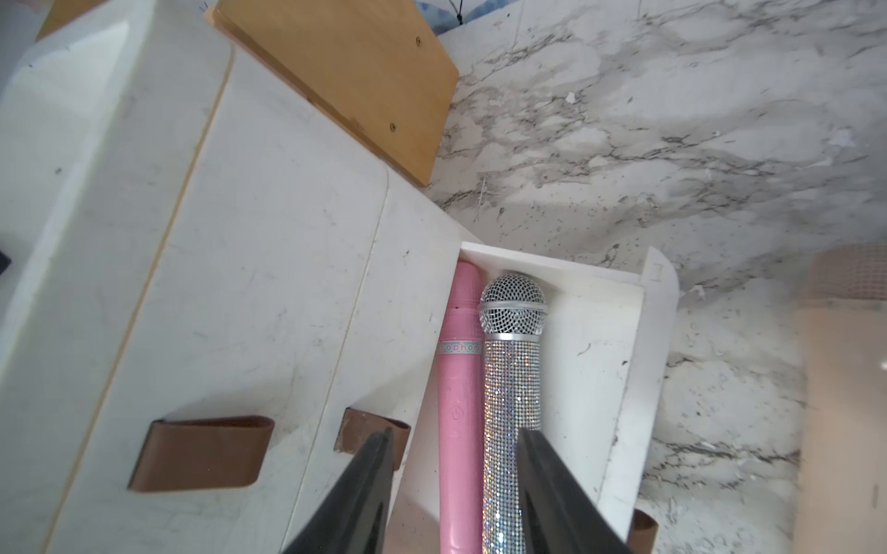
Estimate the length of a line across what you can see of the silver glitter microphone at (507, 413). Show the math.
True size ≈ 3.8 cm
Edge pixels: (484, 413), (540, 413)
Size in the image = 540 - 484 = 56 px
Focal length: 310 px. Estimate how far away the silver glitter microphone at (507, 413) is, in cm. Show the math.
Depth = focal length * true size / size in the image = 310 * 3.8 / 56 = 21.0 cm
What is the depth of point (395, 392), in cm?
18.9
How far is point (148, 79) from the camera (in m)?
0.092
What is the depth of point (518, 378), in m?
0.211
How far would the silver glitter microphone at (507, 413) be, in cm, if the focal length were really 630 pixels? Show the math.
Depth = focal length * true size / size in the image = 630 * 3.8 / 56 = 42.8 cm
